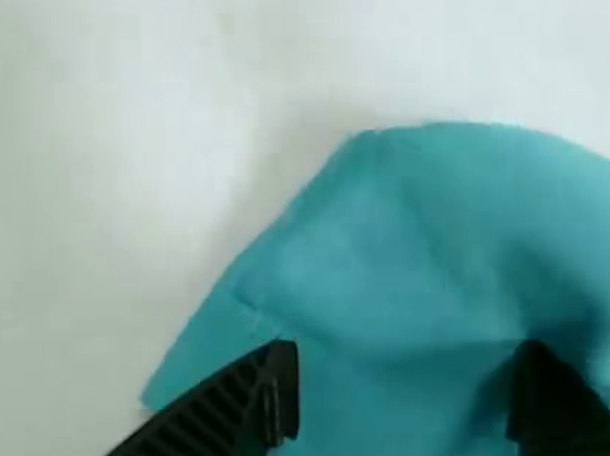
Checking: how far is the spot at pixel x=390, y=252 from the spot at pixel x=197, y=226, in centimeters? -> It comes to 5cm.
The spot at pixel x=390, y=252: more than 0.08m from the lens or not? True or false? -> true
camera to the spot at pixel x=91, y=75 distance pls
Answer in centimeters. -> Maybe 16cm.
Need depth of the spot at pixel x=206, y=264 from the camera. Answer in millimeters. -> It's 158mm away.
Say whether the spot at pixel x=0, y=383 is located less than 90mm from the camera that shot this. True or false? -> false
